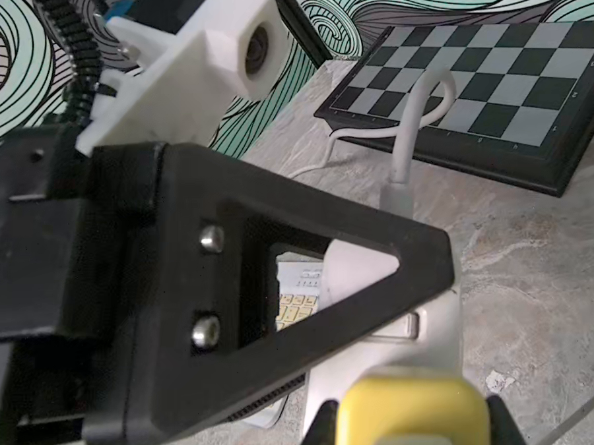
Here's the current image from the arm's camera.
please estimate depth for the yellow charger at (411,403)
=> 3.0 inches
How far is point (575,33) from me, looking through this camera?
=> 14.9 inches
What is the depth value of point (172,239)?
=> 4.9 inches
